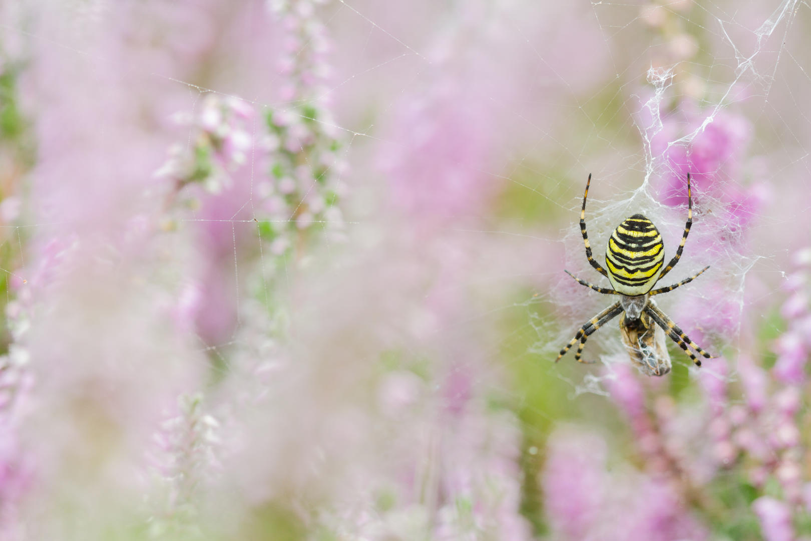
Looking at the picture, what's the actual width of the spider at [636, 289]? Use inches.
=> about 0.7 in
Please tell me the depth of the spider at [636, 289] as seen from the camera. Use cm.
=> about 9.8 cm
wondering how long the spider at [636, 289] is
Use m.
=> about 0.029 m
